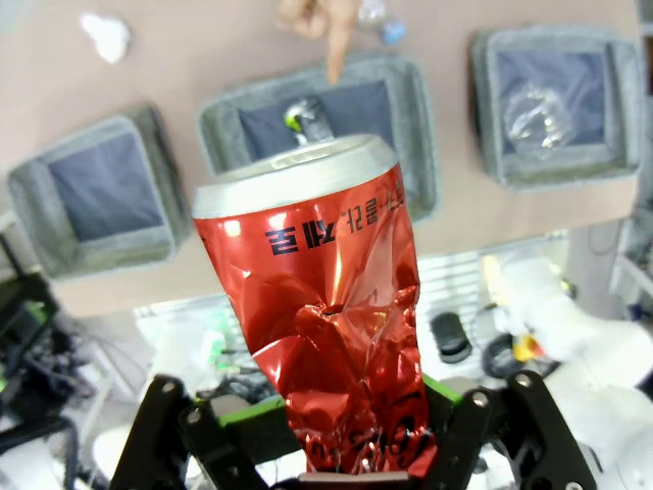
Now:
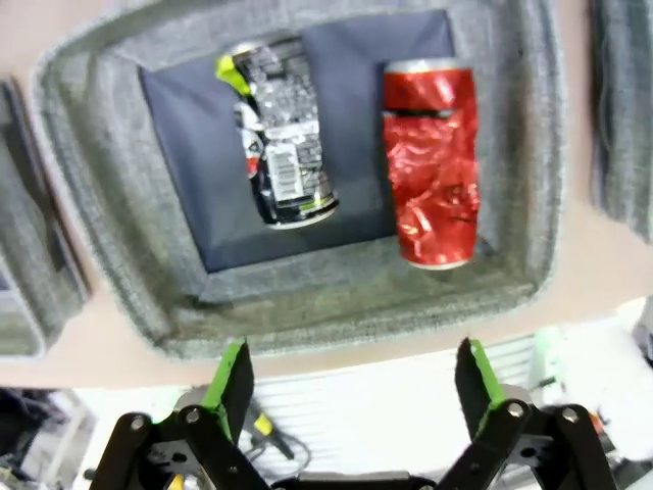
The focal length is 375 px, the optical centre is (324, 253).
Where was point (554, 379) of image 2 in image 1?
[497, 304]
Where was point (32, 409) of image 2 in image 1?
[59, 385]
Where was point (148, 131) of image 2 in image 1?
[241, 139]
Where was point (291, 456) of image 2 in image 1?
hidden
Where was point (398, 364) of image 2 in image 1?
hidden
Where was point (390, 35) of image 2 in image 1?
[357, 94]
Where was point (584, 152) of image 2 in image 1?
[469, 144]
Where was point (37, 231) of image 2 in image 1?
[172, 190]
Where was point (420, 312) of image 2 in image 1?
hidden
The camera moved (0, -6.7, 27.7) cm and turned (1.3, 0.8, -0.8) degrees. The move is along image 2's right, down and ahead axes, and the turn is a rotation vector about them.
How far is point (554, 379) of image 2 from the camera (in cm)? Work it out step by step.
Match in image 1: (497, 304)
Lens distortion: too large to triangulate
Depth by eye ~ 51.2 cm
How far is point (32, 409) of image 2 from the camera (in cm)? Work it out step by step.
Match in image 1: (59, 385)
Lens distortion: too large to triangulate
Depth by eye ~ 181.4 cm
